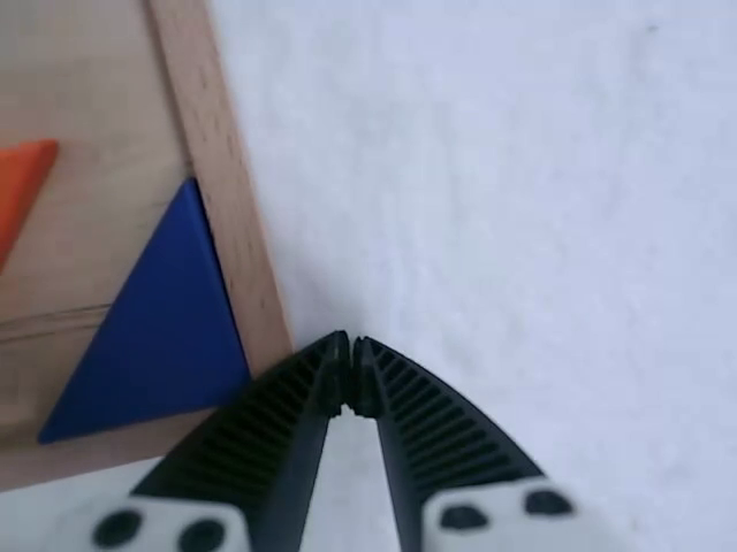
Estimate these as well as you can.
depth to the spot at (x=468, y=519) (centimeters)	7.5
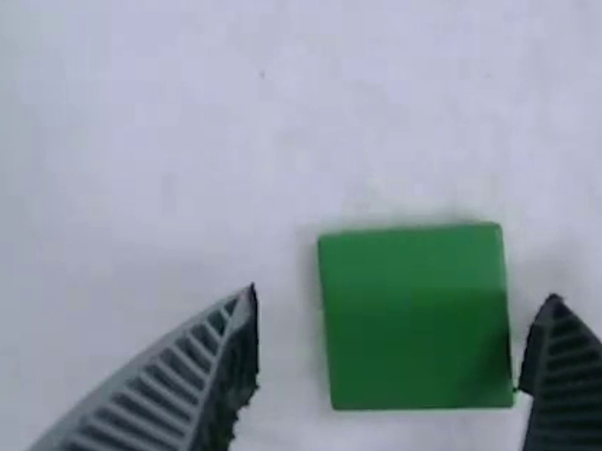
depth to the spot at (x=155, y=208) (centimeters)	14.1
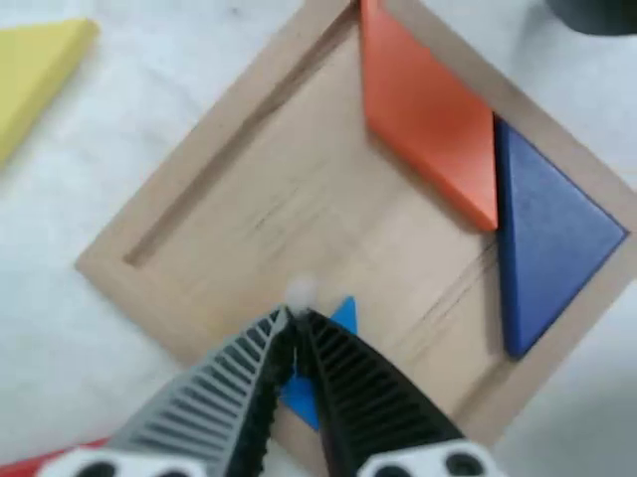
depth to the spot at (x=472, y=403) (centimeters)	13.0
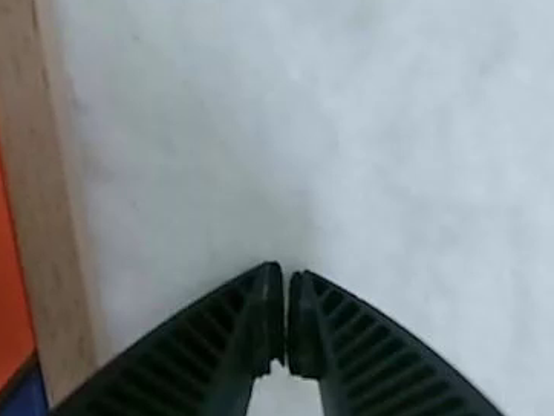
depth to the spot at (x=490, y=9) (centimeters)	10.6
